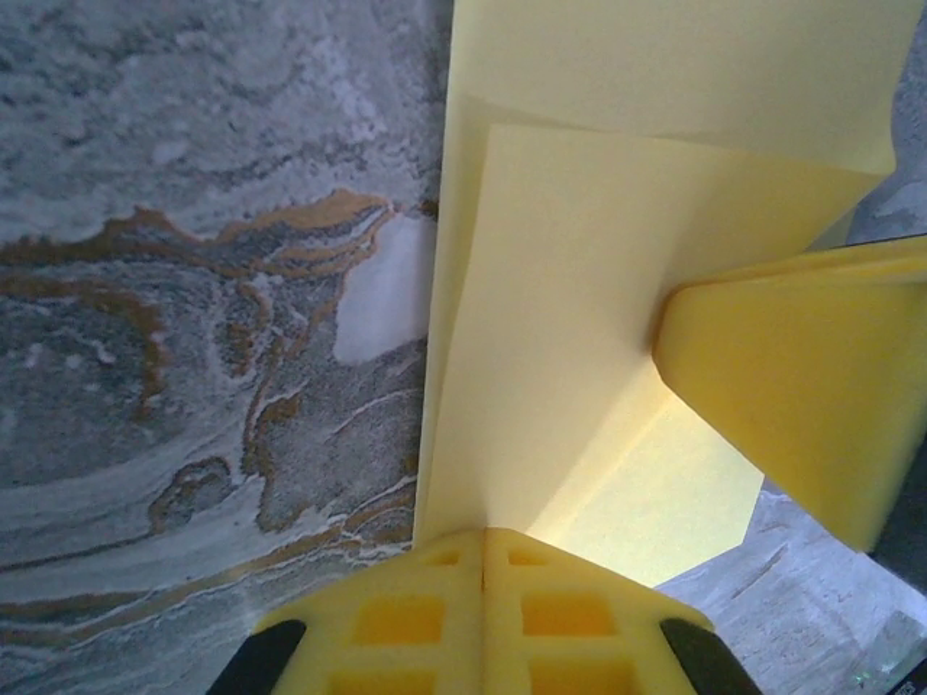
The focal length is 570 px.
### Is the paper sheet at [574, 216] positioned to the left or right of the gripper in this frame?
Right.

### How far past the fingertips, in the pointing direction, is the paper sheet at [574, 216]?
About 0.3 in.

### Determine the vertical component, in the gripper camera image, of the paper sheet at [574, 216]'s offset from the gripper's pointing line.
Up: 2.2 in.

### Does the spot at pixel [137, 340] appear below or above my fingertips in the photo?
Above.

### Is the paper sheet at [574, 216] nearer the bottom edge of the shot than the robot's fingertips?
No.

